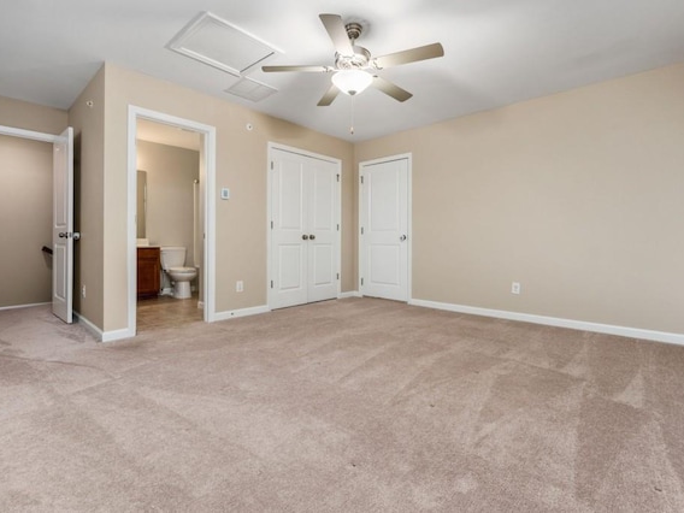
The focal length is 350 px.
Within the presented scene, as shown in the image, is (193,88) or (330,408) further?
(193,88)

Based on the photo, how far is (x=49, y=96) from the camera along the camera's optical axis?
3748mm

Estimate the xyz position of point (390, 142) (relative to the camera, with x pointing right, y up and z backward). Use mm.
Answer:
(715, 1677, -5162)

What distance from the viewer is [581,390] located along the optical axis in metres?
2.11

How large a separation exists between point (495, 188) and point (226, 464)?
3944 mm

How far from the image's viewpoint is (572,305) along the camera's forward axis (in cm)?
362

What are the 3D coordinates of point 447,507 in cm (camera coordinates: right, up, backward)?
(35, -83, -117)

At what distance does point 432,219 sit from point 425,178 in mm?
575

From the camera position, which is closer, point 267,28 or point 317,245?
point 267,28

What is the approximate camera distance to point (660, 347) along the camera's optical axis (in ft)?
9.76

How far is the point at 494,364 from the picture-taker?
8.37ft

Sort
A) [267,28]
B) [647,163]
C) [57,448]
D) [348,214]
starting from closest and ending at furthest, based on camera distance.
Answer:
[57,448], [267,28], [647,163], [348,214]

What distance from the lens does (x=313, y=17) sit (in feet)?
7.97

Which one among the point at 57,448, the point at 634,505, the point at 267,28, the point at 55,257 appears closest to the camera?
the point at 634,505

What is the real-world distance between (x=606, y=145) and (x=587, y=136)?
19cm

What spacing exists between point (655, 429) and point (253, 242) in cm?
376

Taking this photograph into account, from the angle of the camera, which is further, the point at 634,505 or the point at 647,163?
the point at 647,163

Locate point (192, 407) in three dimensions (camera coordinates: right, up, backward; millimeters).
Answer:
(-795, -800, -1837)

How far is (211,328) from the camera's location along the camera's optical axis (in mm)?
3526

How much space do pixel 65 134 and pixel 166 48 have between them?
5.71 ft

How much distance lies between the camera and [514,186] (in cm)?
401

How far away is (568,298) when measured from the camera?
365 centimetres

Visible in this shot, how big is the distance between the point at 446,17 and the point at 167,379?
120 inches
